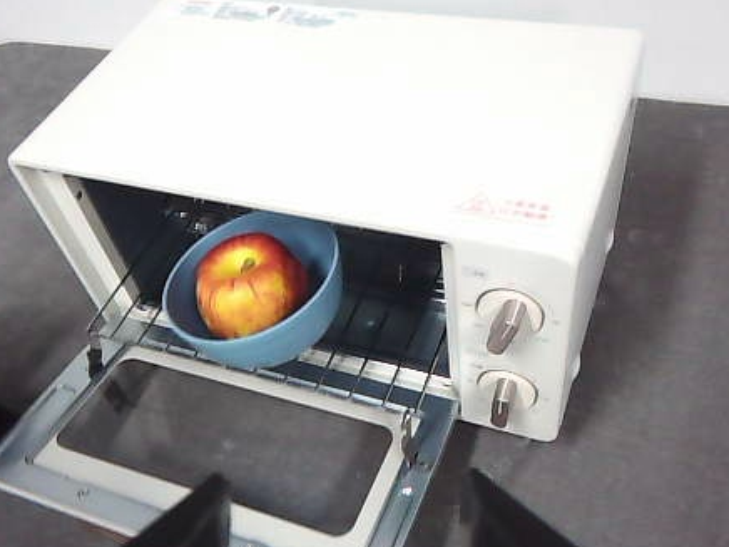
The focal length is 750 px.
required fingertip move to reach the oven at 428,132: 5 centimetres right / 1 centimetre up / 34 centimetres forward
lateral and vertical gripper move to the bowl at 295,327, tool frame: 3 centimetres left and 9 centimetres down
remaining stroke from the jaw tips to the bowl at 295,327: 31 centimetres
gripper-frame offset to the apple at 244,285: 6 centimetres left, 8 centimetres down and 33 centimetres forward
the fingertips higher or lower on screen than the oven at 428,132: lower
